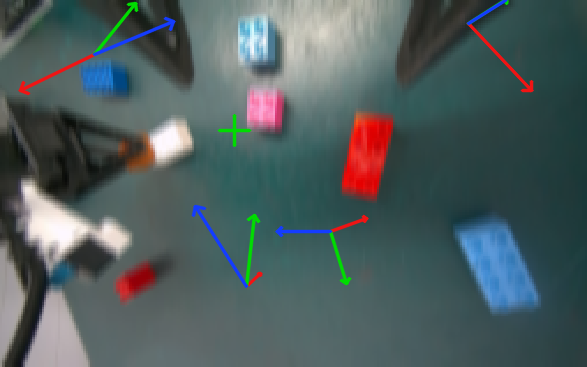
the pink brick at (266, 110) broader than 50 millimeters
no
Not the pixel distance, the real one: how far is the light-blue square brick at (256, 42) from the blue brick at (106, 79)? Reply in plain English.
Measured in 3D, the distance from the light-blue square brick at (256, 42) to the blue brick at (106, 79) is 236 millimeters.
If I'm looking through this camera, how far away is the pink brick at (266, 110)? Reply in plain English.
The pink brick at (266, 110) sits 201 millimeters from the camera.
